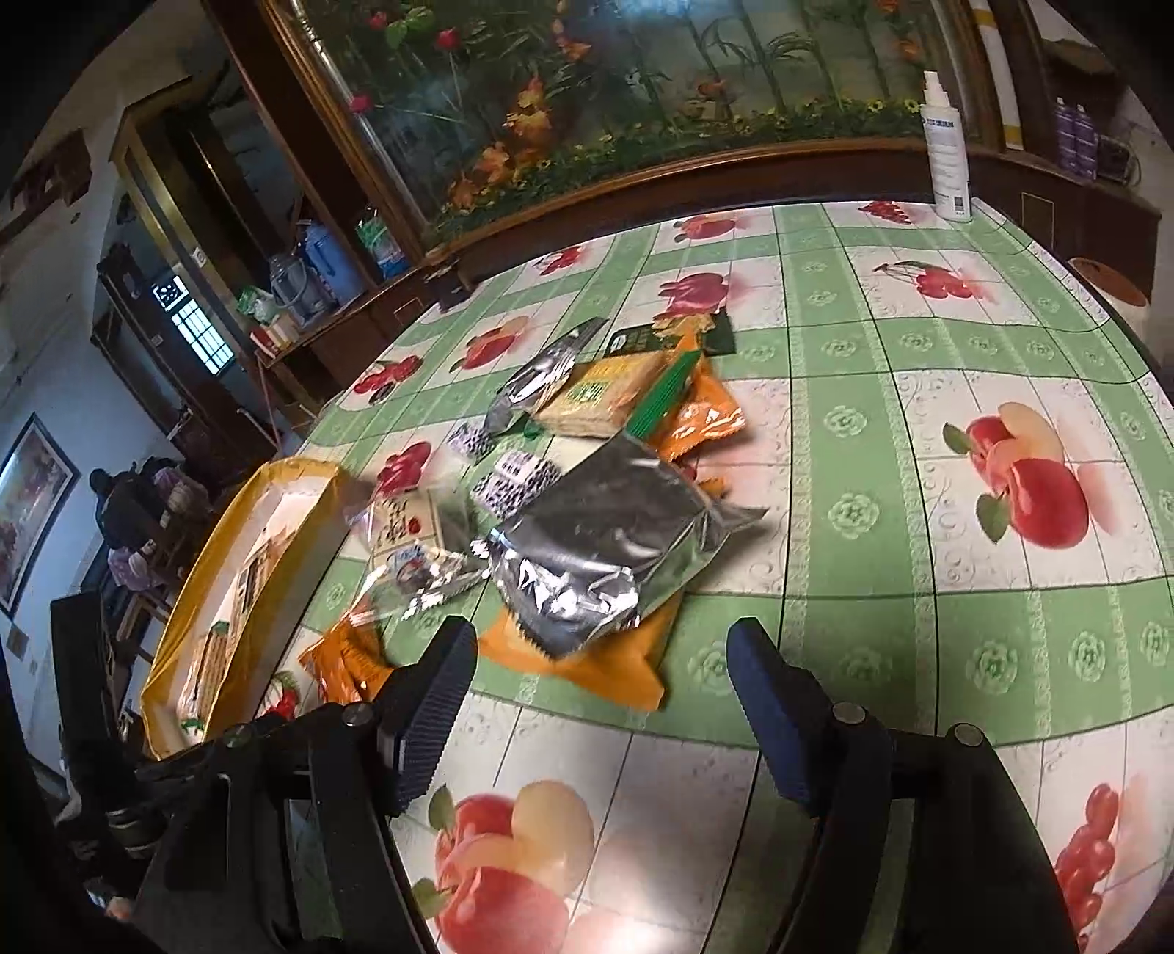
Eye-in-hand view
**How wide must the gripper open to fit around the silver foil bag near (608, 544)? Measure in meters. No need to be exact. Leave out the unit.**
0.08

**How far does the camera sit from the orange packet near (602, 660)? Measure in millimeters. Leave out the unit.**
153

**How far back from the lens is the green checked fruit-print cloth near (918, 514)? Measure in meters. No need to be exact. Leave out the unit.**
0.15

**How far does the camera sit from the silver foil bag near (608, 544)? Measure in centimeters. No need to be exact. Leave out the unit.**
15

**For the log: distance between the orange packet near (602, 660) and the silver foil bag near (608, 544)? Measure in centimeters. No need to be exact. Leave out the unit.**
4

